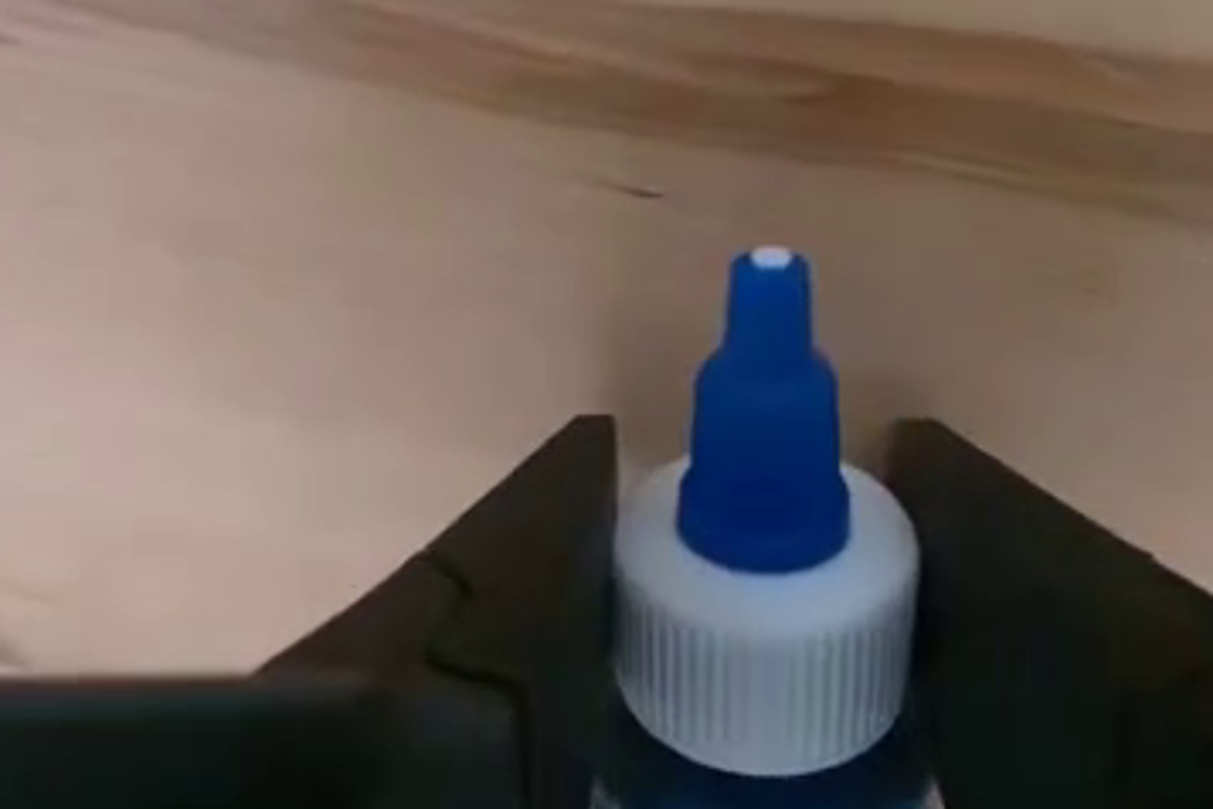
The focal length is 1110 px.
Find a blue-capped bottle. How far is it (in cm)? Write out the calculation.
Position in the image: (759, 545)
Endpoints: (616, 562), (915, 562)
Apparent size = 915 - 616 = 299 px
Real size: about 2.3 cm
Distance = focal length * real size / apparent size = 1110 * 2.3 / 299 = 8.5 cm
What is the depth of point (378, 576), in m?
0.118
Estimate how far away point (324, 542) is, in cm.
11.7
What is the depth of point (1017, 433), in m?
0.102
